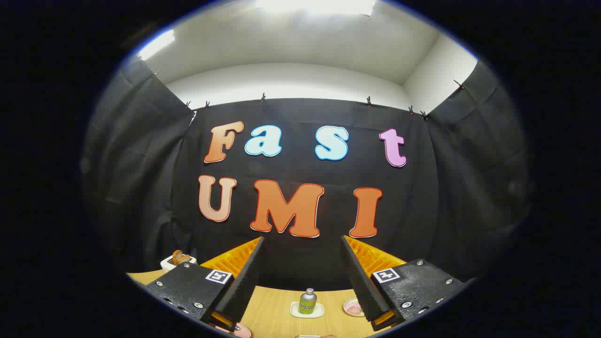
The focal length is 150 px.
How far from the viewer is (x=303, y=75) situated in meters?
1.419

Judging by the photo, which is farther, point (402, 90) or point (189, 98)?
point (402, 90)

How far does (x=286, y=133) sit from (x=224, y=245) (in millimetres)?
816

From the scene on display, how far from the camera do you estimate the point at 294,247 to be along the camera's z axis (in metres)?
0.673

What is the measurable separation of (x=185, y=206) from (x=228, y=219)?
0.367 m

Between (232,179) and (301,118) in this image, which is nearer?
(232,179)

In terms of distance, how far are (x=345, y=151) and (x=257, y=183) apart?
49.5 cm

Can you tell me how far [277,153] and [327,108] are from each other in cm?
45.1

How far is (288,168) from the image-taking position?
2.548ft

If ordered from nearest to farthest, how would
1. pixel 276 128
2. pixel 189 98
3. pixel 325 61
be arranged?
pixel 276 128 < pixel 189 98 < pixel 325 61

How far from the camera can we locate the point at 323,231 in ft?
2.243

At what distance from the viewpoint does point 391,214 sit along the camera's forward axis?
2.212 feet

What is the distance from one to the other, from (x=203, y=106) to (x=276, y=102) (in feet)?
2.532

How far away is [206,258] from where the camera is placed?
2.213ft

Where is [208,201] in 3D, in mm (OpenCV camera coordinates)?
(-559, 172, 759)

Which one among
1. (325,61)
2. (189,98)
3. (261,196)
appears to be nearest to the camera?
(261,196)

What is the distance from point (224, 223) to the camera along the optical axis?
28.51 inches

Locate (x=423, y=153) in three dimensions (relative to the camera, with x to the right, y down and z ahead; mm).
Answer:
(738, -158, 744)

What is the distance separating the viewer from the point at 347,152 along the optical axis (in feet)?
2.541

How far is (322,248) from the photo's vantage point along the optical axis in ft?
2.175

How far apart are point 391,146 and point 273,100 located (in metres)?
0.824

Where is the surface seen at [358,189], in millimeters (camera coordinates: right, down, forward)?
(262, 82, 720)

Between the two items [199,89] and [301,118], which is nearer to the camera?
[301,118]
